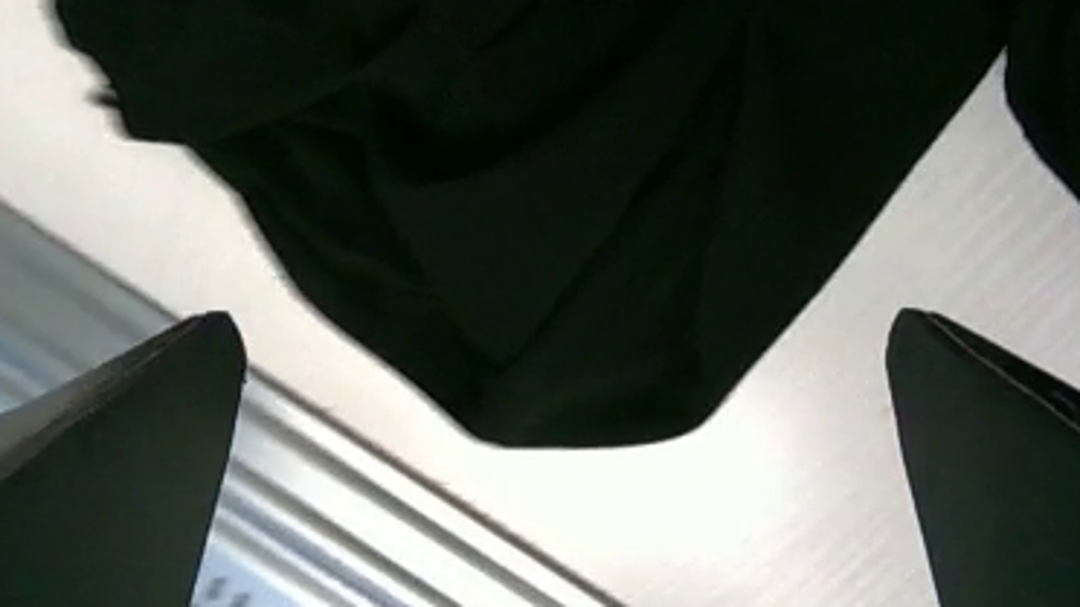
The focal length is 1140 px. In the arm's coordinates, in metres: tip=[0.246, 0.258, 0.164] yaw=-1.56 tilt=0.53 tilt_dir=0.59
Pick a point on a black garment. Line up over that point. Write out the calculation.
Black garment: at (561, 4)
Where the gripper would land: (716, 82)
Offset right in the picture: about -0.030 m
Offset up in the picture: about 0.019 m
Picture right, in the arm's axes = (cos(yaw), sin(yaw)) = (cos(-1.56), sin(-1.56)) = (0.011, -1.000)
Picture up, in the arm's axes = (-sin(yaw), cos(yaw)) = (1.000, 0.011)
Move = offset right * picture right + offset up * picture up = -0.030 * (0.011, -1.000) + 0.019 * (1.000, 0.011) = (0.019, 0.030) m
Goal = tip + move = (0.246, 0.258) + (0.019, 0.030) = (0.265, 0.288) m
Distance to move = sqrt(0.019^2 + 0.030^2) = 0.036 m
Lined up before moving (within 0.02 m)? 0.036 >= 0.02, so no
